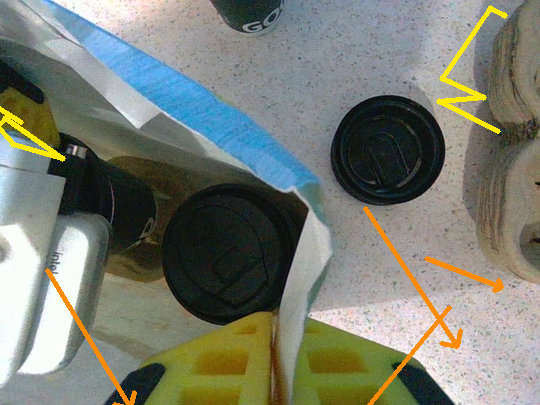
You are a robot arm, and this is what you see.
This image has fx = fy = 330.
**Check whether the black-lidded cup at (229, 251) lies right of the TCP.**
Nope.

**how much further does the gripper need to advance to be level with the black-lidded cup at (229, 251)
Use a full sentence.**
Counting only the direction the gripper points, the black-lidded cup at (229, 251) is ahead of the jaw tips by 0.098 metres.

